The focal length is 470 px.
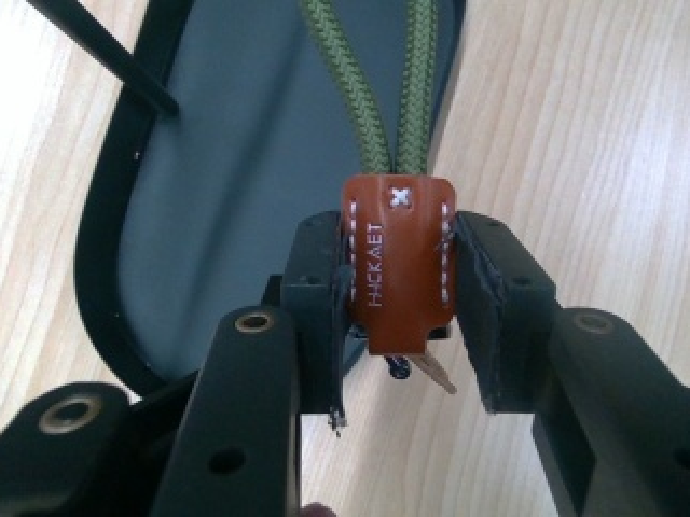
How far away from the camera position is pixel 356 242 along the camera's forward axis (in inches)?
3.87

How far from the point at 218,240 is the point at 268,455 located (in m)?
0.217

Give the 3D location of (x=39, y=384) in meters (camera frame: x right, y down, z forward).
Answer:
(-0.164, 0.068, 0.259)

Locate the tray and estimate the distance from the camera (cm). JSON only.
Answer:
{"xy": [214, 182], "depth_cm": 26.0}

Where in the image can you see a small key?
(434, 373)

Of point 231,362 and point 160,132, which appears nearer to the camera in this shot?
point 231,362

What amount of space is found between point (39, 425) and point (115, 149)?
0.211m

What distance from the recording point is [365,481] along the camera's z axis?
248mm

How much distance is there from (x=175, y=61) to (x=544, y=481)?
0.305 meters

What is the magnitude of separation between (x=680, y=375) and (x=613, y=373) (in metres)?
0.236

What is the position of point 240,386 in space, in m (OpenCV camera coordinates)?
(-0.014, 0.017, 0.062)

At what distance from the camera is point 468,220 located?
100mm

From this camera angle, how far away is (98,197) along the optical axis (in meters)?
0.235

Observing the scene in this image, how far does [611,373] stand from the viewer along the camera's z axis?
0.062 meters

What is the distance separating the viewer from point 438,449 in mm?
247

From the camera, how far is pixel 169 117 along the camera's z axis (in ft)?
0.860

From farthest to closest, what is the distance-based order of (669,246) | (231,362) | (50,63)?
(50,63)
(669,246)
(231,362)

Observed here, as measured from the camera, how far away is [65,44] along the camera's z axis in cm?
26.8

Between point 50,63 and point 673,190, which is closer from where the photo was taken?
point 673,190

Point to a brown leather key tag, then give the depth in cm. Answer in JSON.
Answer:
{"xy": [397, 253], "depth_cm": 9.7}
